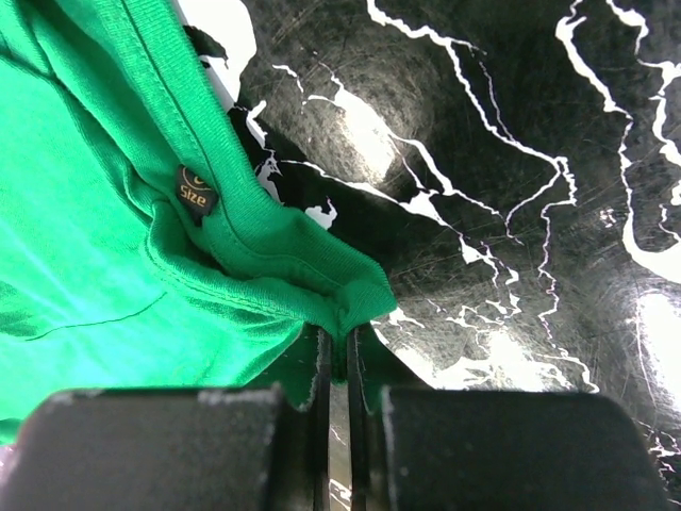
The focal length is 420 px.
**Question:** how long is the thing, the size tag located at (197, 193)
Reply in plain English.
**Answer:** My estimate is 1.4 cm.

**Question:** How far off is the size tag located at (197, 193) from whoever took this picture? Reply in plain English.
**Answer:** It's 12.7 cm away.

